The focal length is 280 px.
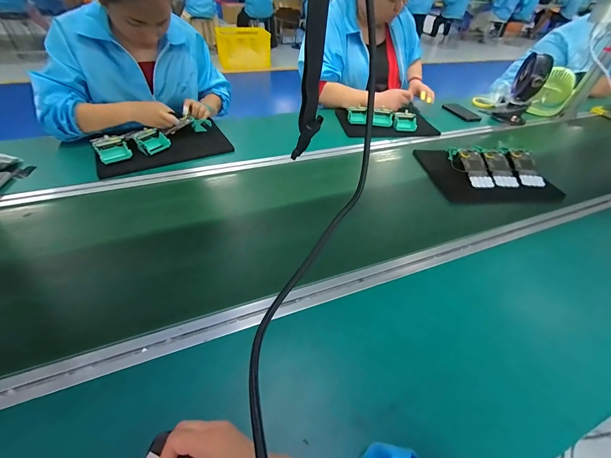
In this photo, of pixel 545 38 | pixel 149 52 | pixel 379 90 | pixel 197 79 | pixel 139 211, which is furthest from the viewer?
pixel 545 38

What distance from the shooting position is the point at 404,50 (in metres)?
1.203

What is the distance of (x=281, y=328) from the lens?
46.4cm

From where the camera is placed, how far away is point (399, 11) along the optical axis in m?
1.113

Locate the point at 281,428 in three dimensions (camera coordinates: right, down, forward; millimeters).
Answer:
(-37, 310, 434)

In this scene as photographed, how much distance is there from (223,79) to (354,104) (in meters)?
0.527

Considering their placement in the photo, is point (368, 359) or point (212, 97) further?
point (212, 97)

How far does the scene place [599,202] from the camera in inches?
31.17

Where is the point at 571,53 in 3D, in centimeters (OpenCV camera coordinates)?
(151.6, -100.0, 159.3)

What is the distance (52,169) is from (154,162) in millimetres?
225

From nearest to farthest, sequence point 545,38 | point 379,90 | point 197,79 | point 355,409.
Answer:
point 355,409 < point 197,79 < point 379,90 < point 545,38

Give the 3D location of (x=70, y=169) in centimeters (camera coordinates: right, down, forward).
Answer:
(-59.4, -15.1, 70.9)

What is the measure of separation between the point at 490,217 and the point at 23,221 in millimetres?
1145

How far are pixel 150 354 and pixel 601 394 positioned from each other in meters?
0.631

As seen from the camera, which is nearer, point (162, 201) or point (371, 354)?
point (371, 354)

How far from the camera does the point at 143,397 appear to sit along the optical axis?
0.368 m

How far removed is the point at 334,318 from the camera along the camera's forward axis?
1.592ft

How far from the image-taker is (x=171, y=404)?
0.388m

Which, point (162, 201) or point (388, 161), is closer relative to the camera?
point (162, 201)

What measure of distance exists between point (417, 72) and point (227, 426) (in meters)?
1.527

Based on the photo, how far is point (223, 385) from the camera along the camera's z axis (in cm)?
42.7

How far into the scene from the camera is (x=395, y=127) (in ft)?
3.255

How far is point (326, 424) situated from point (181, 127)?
83.8cm
